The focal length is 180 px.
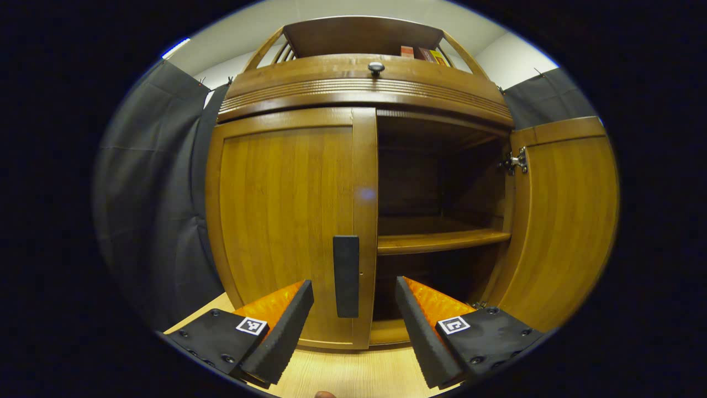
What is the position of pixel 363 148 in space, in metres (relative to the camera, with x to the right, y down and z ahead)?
(0.014, -0.081, 0.233)

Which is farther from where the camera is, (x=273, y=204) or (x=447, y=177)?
(x=447, y=177)

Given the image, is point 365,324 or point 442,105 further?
point 365,324

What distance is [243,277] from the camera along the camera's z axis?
0.814 ft

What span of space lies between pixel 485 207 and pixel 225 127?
55.8 centimetres

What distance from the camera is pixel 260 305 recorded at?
0.088 meters

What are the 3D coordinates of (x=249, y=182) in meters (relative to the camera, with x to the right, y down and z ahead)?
(-0.158, -0.032, 0.236)

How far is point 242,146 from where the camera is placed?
0.229m

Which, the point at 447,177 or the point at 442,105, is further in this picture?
the point at 447,177

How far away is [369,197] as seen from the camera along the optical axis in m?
0.238

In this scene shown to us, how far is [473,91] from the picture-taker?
21.1cm

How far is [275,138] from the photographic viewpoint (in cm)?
23.0

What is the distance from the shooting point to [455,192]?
1.569 feet

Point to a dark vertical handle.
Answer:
[346, 276]

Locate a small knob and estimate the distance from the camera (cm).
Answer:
(376, 68), 20.1 cm

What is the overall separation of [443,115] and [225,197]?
15.09 inches

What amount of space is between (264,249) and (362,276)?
16.0 cm

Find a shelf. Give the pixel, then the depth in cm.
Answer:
(442, 240), 26.7 cm

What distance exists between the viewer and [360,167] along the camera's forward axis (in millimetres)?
236

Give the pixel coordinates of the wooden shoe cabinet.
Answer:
(359, 83)

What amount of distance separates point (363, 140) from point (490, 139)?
11.03 inches
